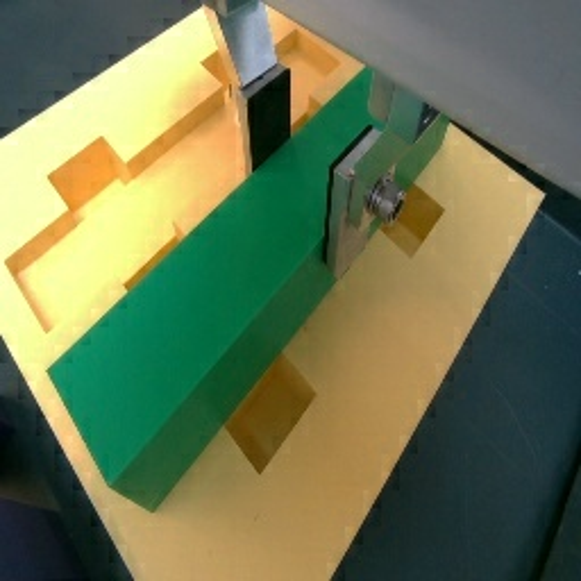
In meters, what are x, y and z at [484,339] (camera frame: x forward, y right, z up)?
(0.214, 0.122, -0.022)

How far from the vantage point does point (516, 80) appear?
2.06 inches

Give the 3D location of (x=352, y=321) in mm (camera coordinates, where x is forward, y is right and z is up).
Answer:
(156, 30, -10)

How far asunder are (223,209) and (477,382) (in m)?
0.17

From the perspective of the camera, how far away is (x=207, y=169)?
201mm

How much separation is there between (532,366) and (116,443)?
22.4 cm

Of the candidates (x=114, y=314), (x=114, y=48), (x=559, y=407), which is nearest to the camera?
(x=114, y=314)

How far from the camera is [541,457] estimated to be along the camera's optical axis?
0.19 meters

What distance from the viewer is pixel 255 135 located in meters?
0.13

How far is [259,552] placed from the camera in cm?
12.0

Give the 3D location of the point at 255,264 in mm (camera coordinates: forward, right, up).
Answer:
(123, -10, 7)

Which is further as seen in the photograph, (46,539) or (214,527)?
(46,539)

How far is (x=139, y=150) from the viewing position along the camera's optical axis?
191 millimetres

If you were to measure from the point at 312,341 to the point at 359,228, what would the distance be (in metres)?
0.05

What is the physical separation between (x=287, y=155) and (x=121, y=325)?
0.260 feet

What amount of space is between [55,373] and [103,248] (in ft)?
0.28

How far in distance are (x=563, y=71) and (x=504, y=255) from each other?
14.3 centimetres

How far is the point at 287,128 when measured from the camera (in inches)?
5.68

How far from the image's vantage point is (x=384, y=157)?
4.40 inches

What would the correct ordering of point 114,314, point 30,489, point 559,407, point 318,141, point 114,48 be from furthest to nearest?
1. point 114,48
2. point 559,407
3. point 30,489
4. point 318,141
5. point 114,314

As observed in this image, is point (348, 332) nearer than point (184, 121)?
Yes

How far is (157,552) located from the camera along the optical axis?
0.12m
